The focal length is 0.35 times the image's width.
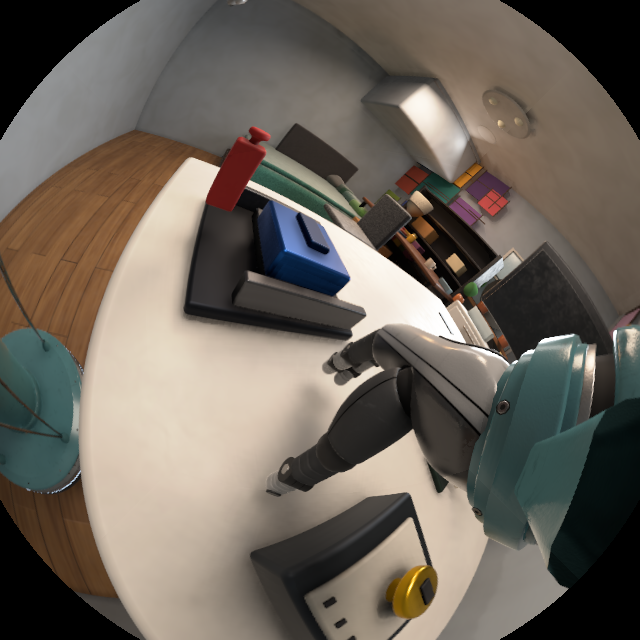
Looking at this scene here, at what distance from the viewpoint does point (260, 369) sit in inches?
7.94

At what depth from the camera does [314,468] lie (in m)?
0.090

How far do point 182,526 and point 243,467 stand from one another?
2.72 inches

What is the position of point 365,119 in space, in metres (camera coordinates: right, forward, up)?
(0.726, 2.445, 3.198)

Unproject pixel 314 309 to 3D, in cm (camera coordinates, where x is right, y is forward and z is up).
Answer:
(-0.6, 24.3, 1.2)

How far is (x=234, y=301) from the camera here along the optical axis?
196mm

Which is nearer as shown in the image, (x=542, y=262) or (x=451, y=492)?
(x=451, y=492)

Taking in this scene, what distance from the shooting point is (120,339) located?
0.404 ft

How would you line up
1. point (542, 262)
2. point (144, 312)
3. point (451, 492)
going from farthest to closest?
point (542, 262)
point (451, 492)
point (144, 312)

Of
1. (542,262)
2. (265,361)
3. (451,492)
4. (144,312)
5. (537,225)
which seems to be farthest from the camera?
(537,225)

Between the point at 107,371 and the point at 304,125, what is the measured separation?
3.731m

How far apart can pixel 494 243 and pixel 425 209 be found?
1.161 m

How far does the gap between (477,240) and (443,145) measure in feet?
4.691

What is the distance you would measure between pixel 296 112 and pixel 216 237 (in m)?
3.499

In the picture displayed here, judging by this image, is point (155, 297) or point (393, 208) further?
point (393, 208)

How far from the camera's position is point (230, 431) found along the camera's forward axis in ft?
0.483

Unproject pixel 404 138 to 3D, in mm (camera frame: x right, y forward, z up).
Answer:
(1328, 2469, 2853)

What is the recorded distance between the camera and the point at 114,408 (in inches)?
3.76

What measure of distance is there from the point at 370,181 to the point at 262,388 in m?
4.372

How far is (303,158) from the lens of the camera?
2771mm

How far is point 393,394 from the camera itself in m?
0.076

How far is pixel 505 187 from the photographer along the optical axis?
2.015 m
